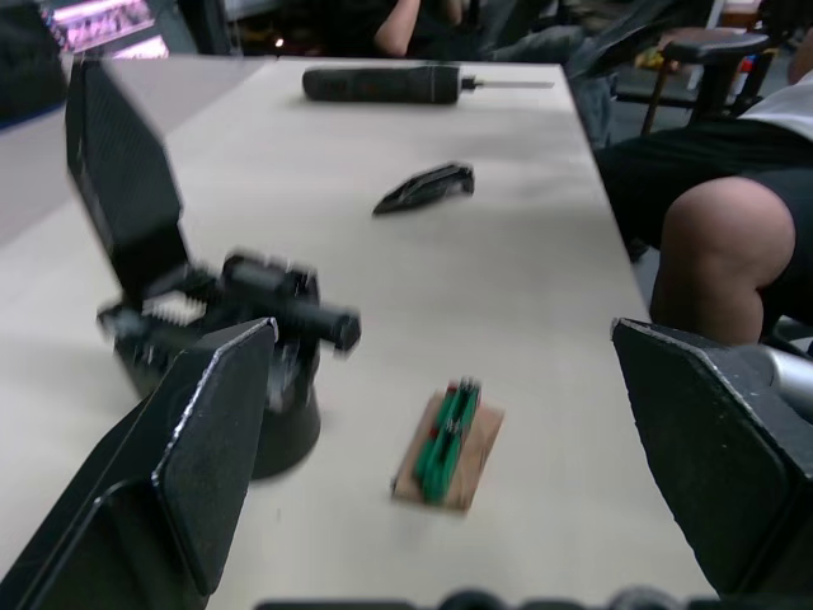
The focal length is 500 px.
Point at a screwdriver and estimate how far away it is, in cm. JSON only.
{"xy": [433, 83], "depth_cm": 52.1}
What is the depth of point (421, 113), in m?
0.538
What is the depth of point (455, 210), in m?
0.358
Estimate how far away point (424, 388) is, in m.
0.226
